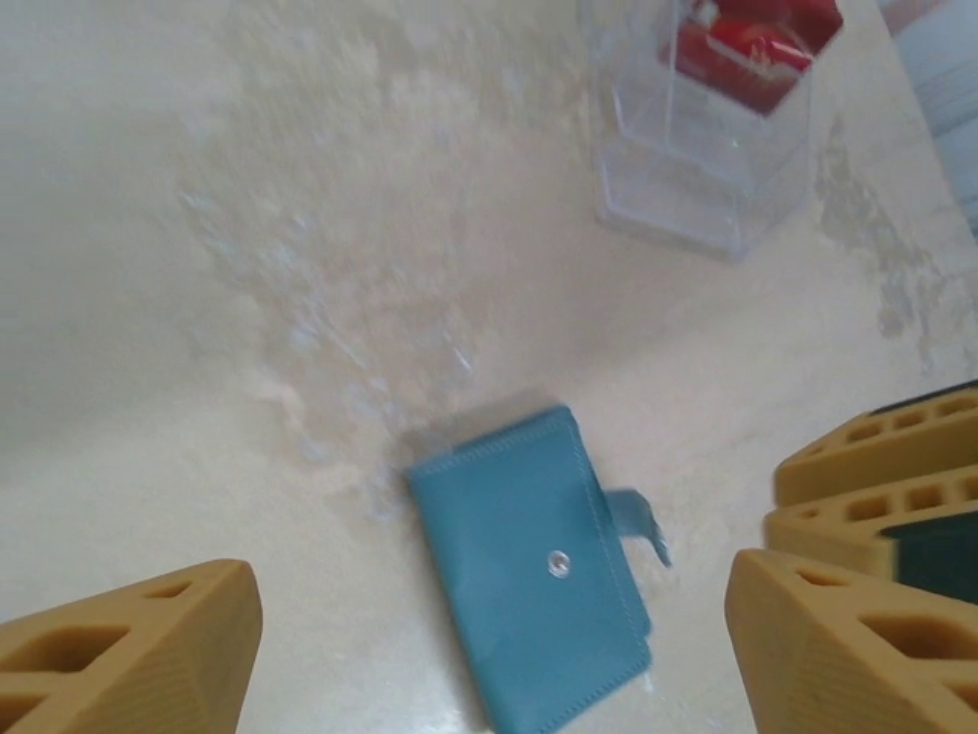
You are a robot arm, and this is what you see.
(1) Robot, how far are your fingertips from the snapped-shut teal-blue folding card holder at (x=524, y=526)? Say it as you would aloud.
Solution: Thirteen centimetres
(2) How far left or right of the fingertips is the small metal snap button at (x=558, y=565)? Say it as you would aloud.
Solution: Three centimetres to the right
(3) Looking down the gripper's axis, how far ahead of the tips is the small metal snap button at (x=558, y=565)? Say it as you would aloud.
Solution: Ten centimetres
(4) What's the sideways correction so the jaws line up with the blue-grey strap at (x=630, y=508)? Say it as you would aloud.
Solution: Six centimetres to the right
